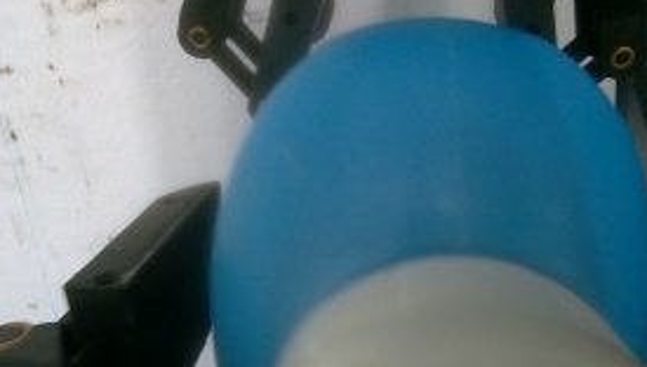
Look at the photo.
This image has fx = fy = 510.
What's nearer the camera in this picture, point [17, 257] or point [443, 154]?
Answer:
Point [443, 154]
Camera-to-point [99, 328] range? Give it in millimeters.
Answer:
74 mm
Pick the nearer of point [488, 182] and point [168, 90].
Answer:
Point [488, 182]
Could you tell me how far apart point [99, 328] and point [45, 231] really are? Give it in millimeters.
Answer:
232 mm
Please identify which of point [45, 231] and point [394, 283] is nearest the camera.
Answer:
Point [394, 283]
